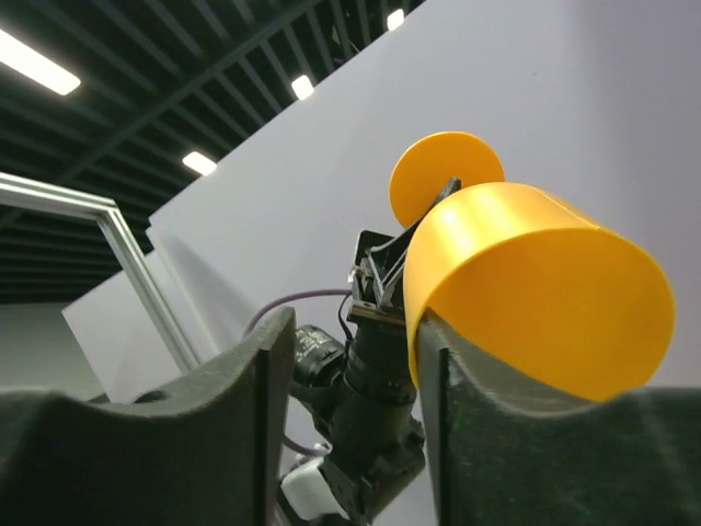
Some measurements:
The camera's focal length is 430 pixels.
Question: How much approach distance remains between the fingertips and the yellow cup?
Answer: 0.023 meters

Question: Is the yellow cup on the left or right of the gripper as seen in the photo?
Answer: right

